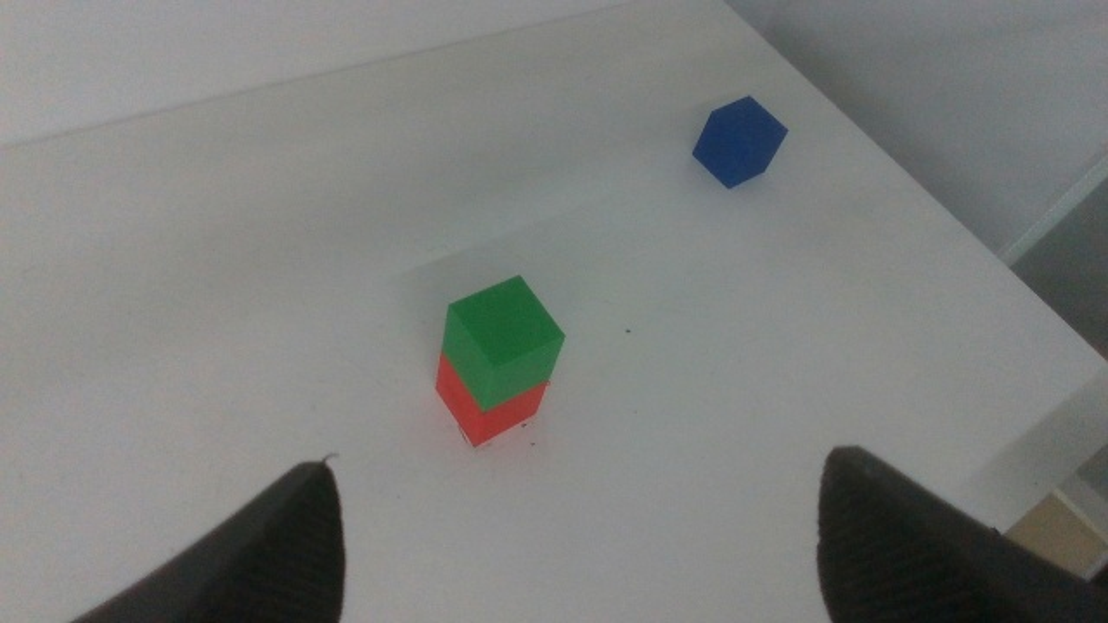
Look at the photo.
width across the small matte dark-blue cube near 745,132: 6.8 centimeters
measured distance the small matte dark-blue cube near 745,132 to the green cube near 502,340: 34.2 centimeters
